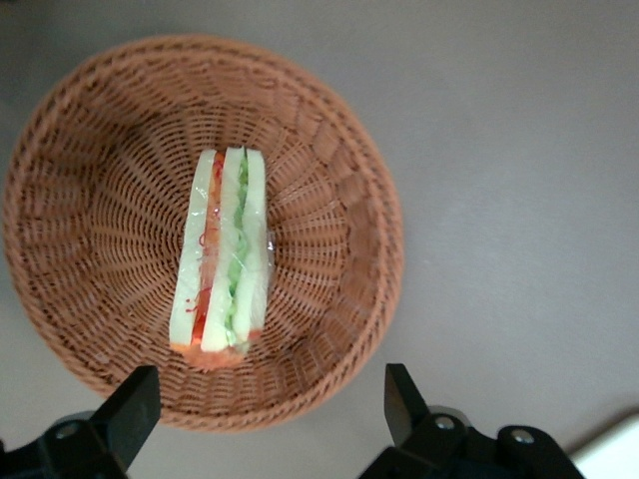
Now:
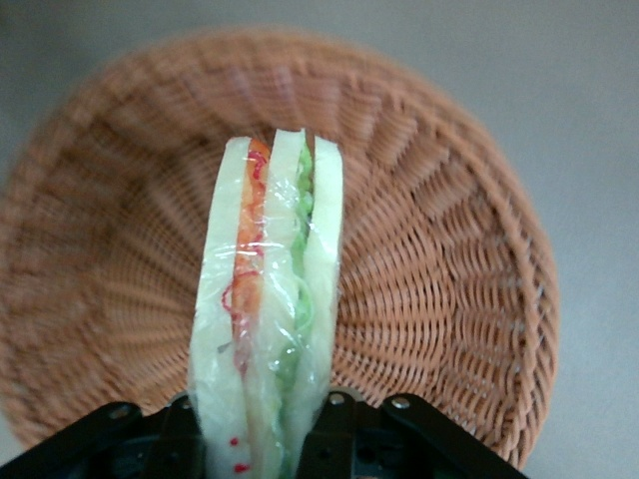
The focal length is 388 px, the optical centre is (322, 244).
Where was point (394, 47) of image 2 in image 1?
[292, 34]
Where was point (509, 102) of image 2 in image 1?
[379, 72]
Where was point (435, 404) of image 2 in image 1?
[339, 299]
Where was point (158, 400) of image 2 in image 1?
[141, 313]
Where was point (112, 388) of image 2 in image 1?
[105, 306]
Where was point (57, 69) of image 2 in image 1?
[36, 62]
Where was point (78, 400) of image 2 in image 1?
[81, 313]
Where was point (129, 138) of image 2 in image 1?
[97, 114]
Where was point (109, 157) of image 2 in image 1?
[84, 129]
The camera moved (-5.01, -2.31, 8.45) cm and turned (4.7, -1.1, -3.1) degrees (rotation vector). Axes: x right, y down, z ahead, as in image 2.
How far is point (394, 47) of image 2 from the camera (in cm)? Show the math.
Match in image 1: (292, 34)
Lens distortion: small
With the camera's turn undone = (292, 34) rotated by (-4.7, 1.1, 3.1) degrees = (311, 73)
Shift in x = 311 − 394 = -83 px
Pixels from centre = 311 − 322 = -11 px
Depth = (focal length × move right − pixels from centre × move ahead) / shift = (388 × (-5.01) − (-11) × 8.45) / (-83) = (-1943.88 − (-92.95)) / (-83) = -1850.93 / (-83) = 22.3 cm
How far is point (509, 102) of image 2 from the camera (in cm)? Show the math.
Match in image 1: (379, 72)
Lens distortion: small
With the camera's turn undone = (379, 72) rotated by (-4.7, 1.1, 3.1) degrees = (393, 112)
Shift in x = 393 − 509 = -116 px
Pixels from centre = 393 − 322 = 71 px
Depth = (focal length × move right − pixels from centre × move ahead) / shift = (388 × (-5.01) − 71 × 8.45) / (-116) = (-1943.88 − 599.95) / (-116) = -2543.83 / (-116) = 21.9 cm
